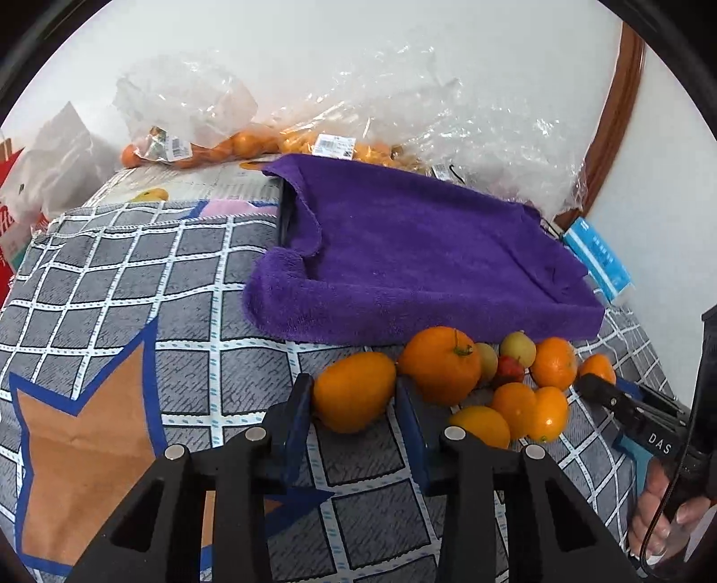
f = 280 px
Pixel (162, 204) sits 0.203 meters from the camera.
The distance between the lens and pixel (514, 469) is 0.061 meters.
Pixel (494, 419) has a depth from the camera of 0.111 meters.
